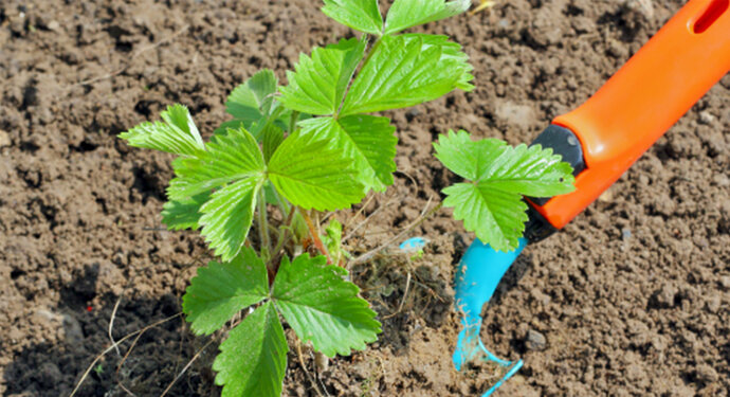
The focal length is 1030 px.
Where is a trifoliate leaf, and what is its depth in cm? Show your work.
Position in the image: (498, 184)
Endpoints: (436, 156), (571, 191)
Apparent size = sqrt((571 - 436)^2 + (191 - 156)^2) = 139 px
Physical size ≈ 5.6 cm
Distance = focal length * physical size / apparent size = 1030 * 5.6 / 139 = 41.5 cm
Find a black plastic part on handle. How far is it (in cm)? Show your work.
Position in the image: (571, 158)
Endpoints: (533, 241), (566, 128)
Apparent size = sqrt((566 - 533)^2 + (241 - 128)^2) = 118 px
Physical size ≈ 5.0 cm
Distance = focal length * physical size / apparent size = 1030 * 5.0 / 118 = 43.6 cm
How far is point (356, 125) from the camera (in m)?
0.39
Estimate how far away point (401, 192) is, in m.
0.54
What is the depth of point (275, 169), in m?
0.38
